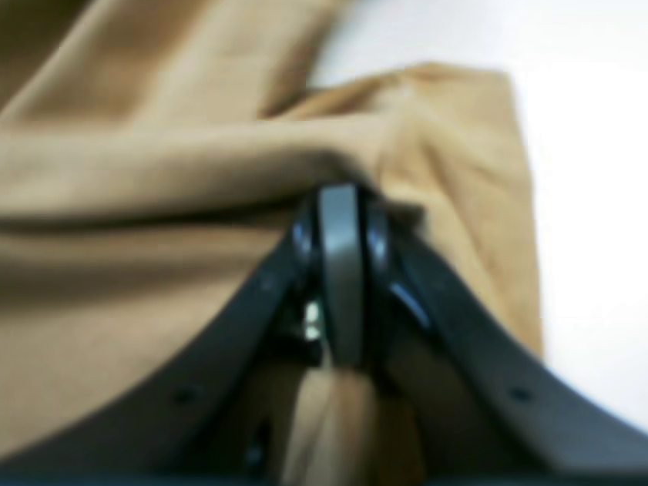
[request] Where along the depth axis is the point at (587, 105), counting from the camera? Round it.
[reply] Roughly 10 cm from the viewpoint.
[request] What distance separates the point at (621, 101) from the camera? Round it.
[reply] Its depth is about 10 cm.
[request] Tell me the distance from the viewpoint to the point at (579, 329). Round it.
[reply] Somewhere near 9 cm.
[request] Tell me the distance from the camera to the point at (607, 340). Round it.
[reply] Approximately 9 cm.
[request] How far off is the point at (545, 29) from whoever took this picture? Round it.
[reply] 10 cm or so.
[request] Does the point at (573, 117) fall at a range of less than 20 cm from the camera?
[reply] Yes
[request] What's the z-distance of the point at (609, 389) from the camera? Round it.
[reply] The point at (609, 389) sits about 9 cm away.
